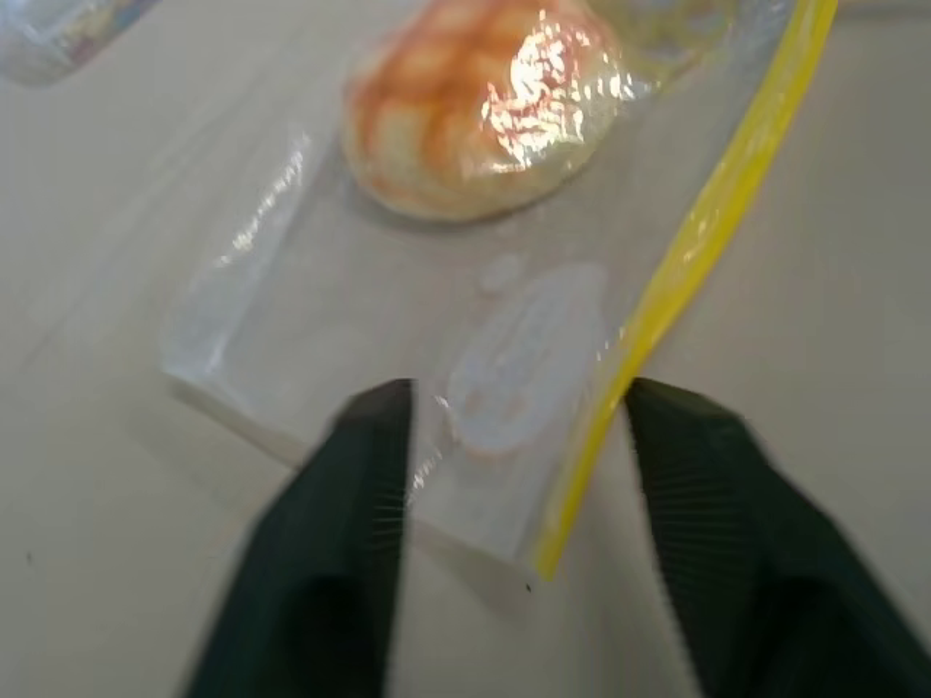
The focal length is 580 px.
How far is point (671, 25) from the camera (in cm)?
17.4
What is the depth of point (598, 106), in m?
0.158
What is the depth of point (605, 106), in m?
0.159
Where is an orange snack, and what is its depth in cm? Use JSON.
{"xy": [476, 109], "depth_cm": 15.5}
